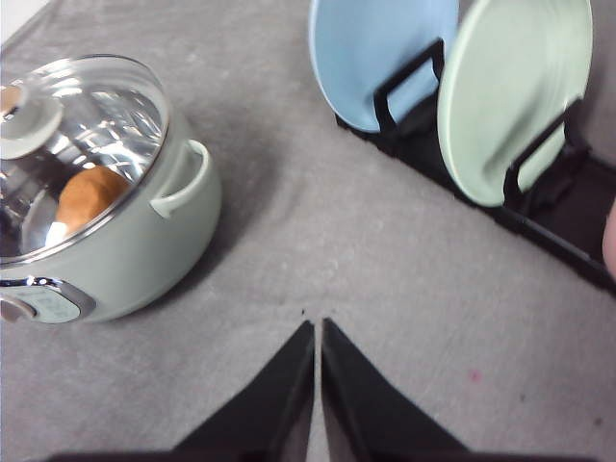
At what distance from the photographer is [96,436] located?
388 millimetres

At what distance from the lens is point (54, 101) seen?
0.378m

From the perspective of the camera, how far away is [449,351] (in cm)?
37.4

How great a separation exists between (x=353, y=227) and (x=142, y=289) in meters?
0.215

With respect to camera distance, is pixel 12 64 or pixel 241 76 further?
pixel 12 64

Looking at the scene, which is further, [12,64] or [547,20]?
[12,64]

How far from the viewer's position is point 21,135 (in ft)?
1.186

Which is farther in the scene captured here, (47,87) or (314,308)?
(47,87)

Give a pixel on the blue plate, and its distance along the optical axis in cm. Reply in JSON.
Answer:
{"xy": [380, 53], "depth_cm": 47.9}

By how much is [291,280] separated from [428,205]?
0.537ft

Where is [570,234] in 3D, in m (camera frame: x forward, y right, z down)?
(0.403, 0.234, 0.004)

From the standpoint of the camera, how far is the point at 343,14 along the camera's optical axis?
42.7cm

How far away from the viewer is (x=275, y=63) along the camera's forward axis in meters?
0.637

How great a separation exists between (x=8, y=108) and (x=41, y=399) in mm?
270

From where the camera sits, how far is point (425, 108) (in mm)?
504

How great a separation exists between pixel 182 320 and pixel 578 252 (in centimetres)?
37.0

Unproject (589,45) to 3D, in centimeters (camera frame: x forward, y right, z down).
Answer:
(40.3, 25.2, -17.0)

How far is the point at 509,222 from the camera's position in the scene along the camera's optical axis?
41.6cm
